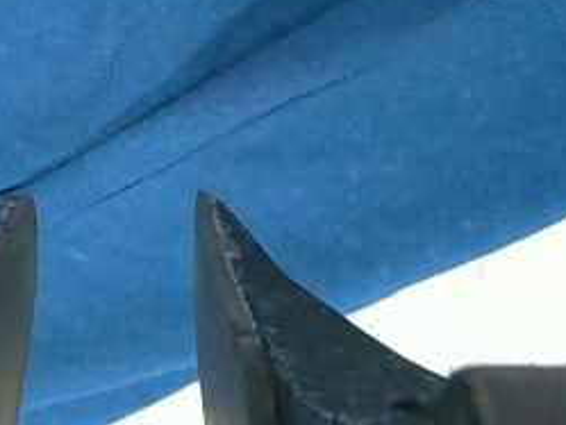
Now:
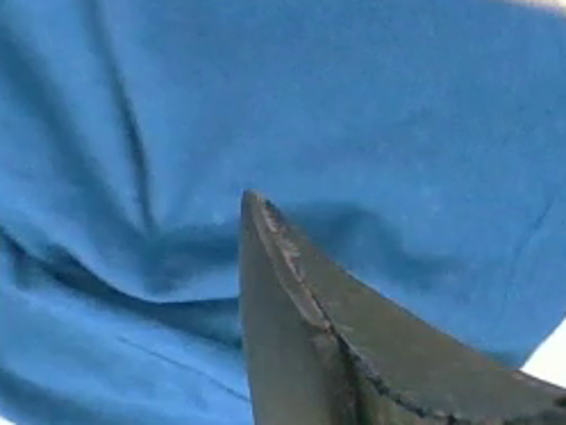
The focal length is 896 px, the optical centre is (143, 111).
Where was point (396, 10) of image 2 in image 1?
hidden
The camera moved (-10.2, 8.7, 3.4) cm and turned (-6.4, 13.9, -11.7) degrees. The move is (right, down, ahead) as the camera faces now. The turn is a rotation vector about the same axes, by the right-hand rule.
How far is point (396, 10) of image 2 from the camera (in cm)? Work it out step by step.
In image 1: hidden, so can't triangulate
Depth by eye ≈ 23.1 cm
